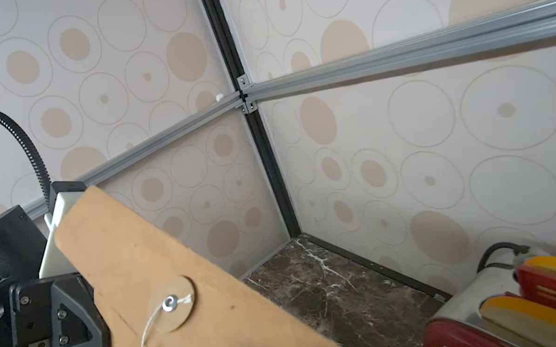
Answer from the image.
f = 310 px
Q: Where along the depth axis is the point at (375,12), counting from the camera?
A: Estimated at 52.3 cm.
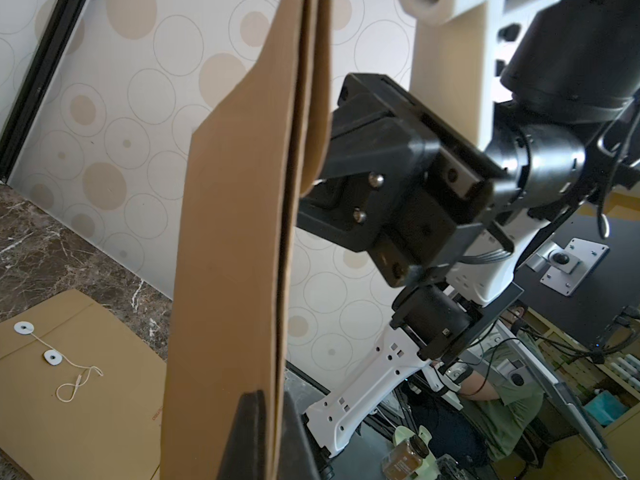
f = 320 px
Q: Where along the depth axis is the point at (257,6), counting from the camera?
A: Estimated at 60.3 cm.
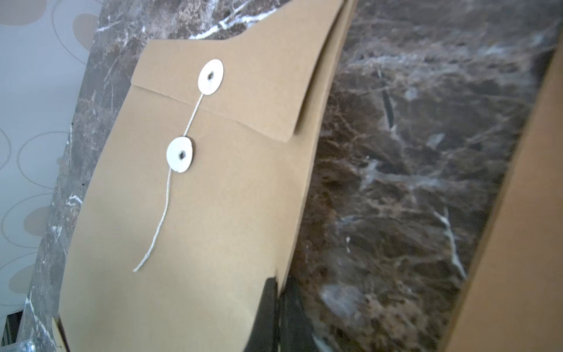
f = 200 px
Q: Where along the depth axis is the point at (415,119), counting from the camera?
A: Estimated at 7.9 cm.
